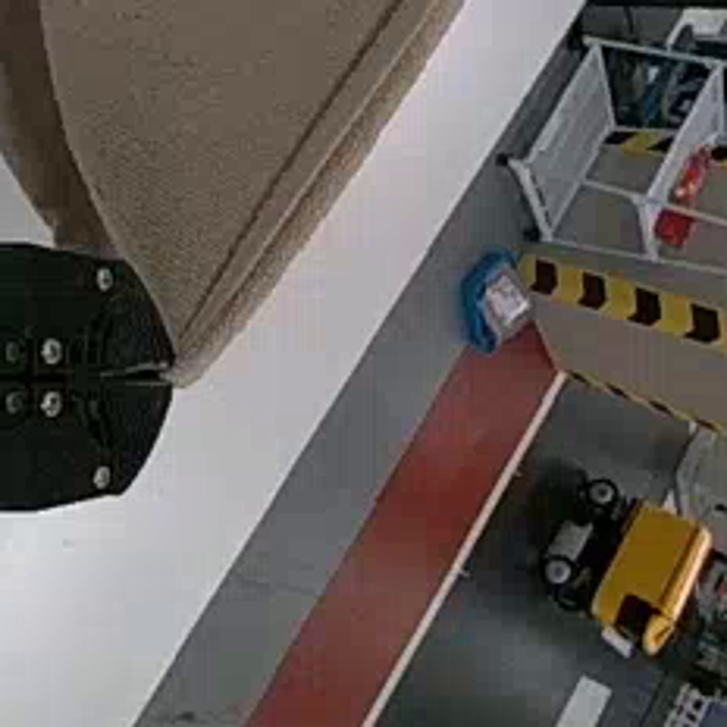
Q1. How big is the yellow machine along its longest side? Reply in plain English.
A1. 2.4 ft or so.

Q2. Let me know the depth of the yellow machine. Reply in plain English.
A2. Roughly 12.1 ft.

